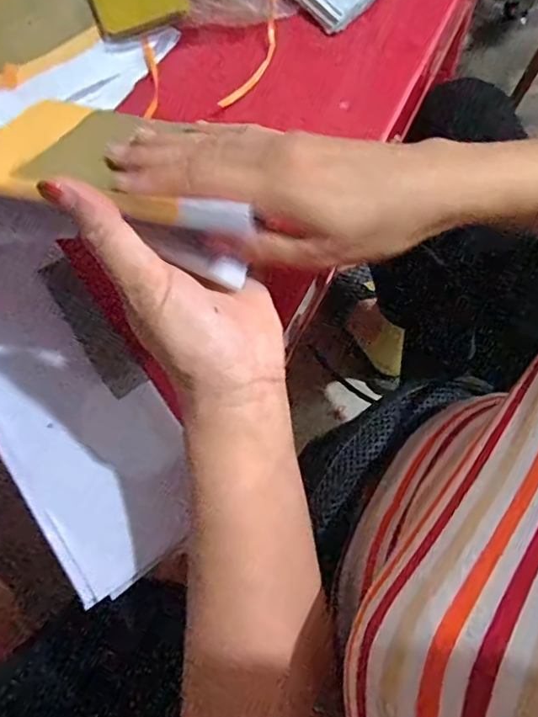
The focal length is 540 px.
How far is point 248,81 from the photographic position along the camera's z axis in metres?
0.419

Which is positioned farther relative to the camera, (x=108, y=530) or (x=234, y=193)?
(x=108, y=530)

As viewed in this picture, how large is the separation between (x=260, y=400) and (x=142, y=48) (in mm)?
333

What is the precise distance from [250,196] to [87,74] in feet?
0.834

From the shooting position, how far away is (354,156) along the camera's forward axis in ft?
0.860

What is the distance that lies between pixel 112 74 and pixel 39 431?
279mm

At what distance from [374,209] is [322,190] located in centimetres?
2.7

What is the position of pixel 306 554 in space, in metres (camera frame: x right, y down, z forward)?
(0.018, 0.092, 0.263)

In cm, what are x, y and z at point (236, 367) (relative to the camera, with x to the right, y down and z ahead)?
(-1.4, 0.3, 24.8)

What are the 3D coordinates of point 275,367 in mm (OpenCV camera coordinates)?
(4, 3, 266)

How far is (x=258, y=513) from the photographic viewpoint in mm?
250

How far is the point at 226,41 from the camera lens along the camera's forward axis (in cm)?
43.1

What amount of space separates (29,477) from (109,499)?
0.163 feet

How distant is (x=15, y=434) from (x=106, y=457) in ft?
0.188

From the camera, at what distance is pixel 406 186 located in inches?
10.20

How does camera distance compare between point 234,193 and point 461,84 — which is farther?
point 461,84

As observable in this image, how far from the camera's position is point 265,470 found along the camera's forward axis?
25.7 cm

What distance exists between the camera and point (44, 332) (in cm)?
35.8

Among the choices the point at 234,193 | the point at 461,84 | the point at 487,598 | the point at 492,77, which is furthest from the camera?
the point at 492,77

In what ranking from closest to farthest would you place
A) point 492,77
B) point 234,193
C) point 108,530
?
point 234,193 < point 108,530 < point 492,77

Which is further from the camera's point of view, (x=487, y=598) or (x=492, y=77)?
(x=492, y=77)

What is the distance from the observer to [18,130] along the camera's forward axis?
29.1 cm

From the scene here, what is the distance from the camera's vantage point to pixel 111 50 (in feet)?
1.380
